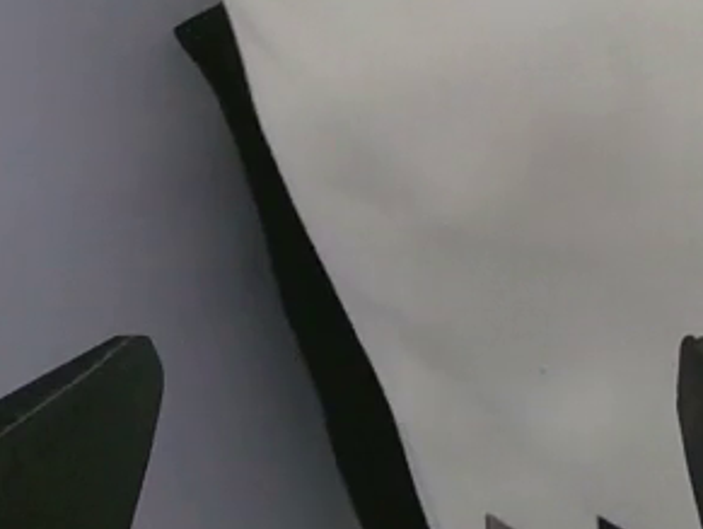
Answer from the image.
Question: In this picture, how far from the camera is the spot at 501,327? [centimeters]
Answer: Approximately 22.7 centimeters.

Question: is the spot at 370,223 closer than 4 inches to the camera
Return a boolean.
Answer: False

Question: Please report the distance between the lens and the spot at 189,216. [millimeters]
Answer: Approximately 272 millimeters.

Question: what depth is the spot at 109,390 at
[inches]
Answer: Approximately 5.2 inches.

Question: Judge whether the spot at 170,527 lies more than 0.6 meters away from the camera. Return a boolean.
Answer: False

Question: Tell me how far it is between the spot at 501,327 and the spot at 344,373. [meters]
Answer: Approximately 0.070 meters.

